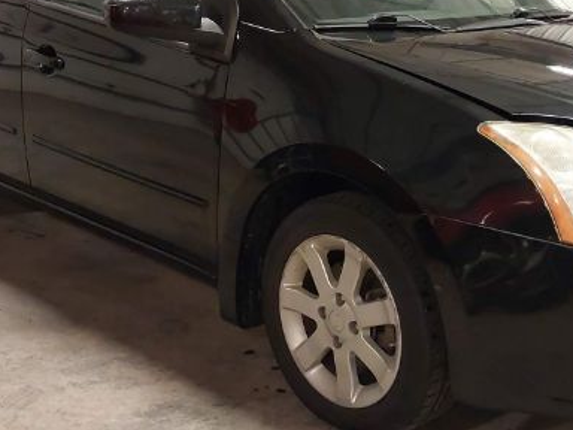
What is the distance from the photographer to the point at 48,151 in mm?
3140

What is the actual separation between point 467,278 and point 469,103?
0.38m

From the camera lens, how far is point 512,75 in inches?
86.7

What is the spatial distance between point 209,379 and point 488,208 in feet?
3.66

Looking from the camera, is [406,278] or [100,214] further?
[100,214]

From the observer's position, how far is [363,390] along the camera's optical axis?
2.33 m

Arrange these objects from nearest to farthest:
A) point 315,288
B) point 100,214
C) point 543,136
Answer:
1. point 543,136
2. point 315,288
3. point 100,214

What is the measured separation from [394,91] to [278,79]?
338mm

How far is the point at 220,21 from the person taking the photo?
98.6 inches

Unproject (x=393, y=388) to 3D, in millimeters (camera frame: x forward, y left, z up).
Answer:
(2220, -242, -390)

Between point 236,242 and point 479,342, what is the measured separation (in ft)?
2.43

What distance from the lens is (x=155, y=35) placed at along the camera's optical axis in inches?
99.2

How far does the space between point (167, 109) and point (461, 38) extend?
807 mm

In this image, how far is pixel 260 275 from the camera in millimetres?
2564

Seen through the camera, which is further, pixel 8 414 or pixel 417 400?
pixel 8 414

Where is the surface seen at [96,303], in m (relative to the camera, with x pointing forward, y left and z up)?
(3.30, 0.62, -0.29)

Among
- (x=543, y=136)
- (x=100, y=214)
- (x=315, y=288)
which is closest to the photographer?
(x=543, y=136)

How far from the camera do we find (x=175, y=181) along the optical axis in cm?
267

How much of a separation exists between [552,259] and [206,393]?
1141 millimetres

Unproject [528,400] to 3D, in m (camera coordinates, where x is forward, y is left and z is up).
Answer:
(2.03, -0.50, -0.39)

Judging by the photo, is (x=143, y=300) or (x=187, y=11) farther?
(x=143, y=300)

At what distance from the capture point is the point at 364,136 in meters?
2.15

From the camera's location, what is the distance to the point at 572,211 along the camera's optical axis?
191cm
